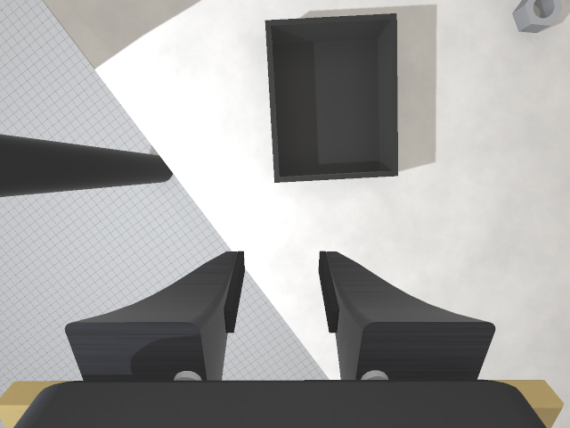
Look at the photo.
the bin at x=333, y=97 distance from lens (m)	0.393
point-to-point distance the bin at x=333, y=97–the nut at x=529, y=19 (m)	0.235
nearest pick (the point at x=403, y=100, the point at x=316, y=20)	point at x=316, y=20
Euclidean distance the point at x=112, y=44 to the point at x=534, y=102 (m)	0.519
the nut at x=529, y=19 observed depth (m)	0.368
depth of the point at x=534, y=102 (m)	0.400
